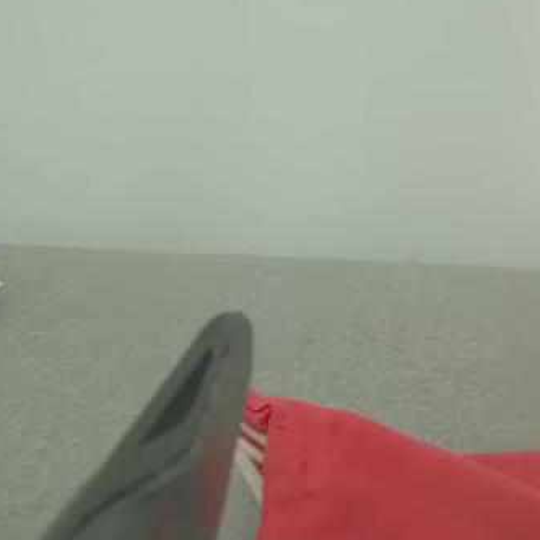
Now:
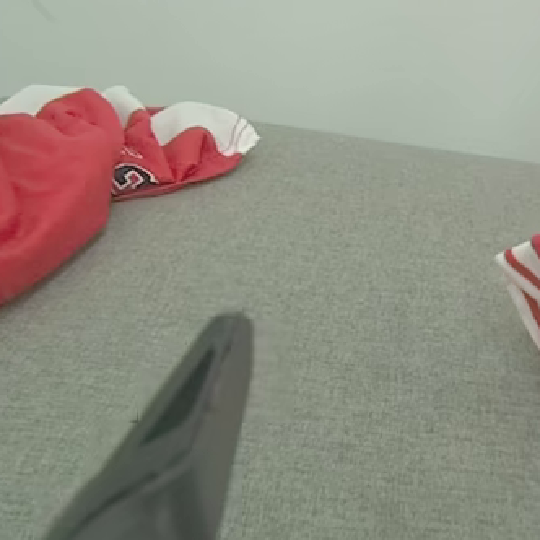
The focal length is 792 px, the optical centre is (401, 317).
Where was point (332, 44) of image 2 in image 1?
[116, 143]
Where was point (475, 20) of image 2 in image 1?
[270, 107]
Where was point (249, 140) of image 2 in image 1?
out of view
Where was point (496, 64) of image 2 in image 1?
[300, 150]
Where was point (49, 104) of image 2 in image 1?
out of view
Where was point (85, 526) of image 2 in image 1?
on the gripper
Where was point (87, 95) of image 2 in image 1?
out of view
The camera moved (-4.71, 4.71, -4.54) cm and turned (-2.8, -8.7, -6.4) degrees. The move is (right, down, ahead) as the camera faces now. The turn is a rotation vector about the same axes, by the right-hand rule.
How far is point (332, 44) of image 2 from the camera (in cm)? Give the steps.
Match in image 1: (116, 143)
Lens distortion: small
With the camera's turn undone = (116, 143) rotated by (2.8, 8.7, 6.4) degrees = (265, 86)
Disparity in x = 265 - 332 = -67 px
Pixels from centre = 265 - 401 = -136 px
Depth = (focal length * move right - pixels from centre * move ahead) / disparity = (792 * (-4.71) - (-136) * (-4.54)) / (-67) = (-3730.32 - 617.44) / (-67) = -4347.76 / (-67) = 64.9 cm
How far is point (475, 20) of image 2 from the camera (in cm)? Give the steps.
Match in image 1: (270, 107)
Lens distortion: small
With the camera's turn undone = (270, 107) rotated by (2.8, 8.7, 6.4) degrees = (417, 61)
Disparity in x = 417 - 475 = -58 px
Pixels from centre = 417 - 401 = 16 px
Depth = (focal length * move right - pixels from centre * move ahead) / disparity = (792 * (-4.71) - 16 * (-4.54)) / (-58) = (-3730.32 - (-72.64)) / (-58) = -3657.68 / (-58) = 63.1 cm
